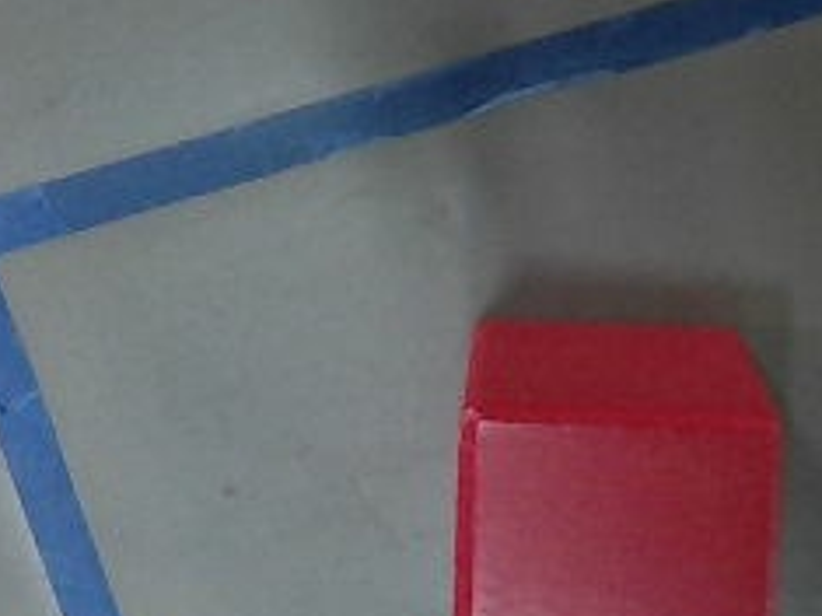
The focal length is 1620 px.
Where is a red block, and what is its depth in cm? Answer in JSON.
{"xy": [620, 516], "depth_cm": 23.6}
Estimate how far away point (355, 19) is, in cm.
27.5
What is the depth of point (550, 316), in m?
0.285
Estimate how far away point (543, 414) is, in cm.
23.7
